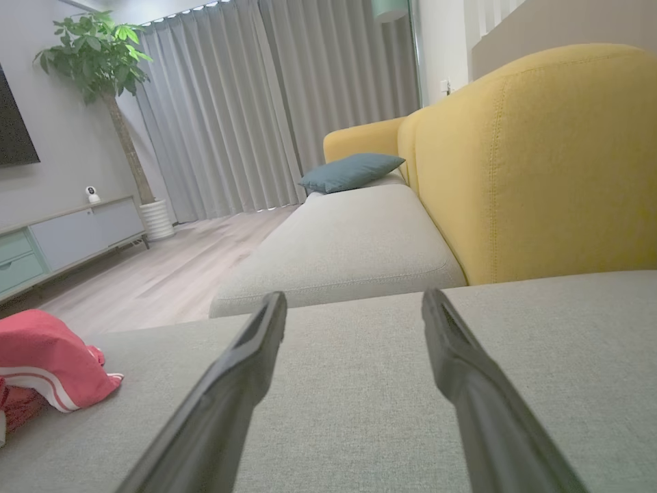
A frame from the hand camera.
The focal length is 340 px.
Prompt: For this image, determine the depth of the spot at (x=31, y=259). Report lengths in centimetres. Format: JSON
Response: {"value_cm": 212.8}

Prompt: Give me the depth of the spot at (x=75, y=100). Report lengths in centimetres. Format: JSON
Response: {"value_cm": 308.4}

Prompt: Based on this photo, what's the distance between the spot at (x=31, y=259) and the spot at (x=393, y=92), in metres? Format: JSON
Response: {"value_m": 3.279}

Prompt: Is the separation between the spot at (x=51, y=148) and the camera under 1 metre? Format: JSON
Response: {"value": false}

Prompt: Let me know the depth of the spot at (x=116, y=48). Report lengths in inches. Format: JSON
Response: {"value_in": 119.0}

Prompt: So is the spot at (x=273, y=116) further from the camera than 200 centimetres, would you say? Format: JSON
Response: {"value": true}

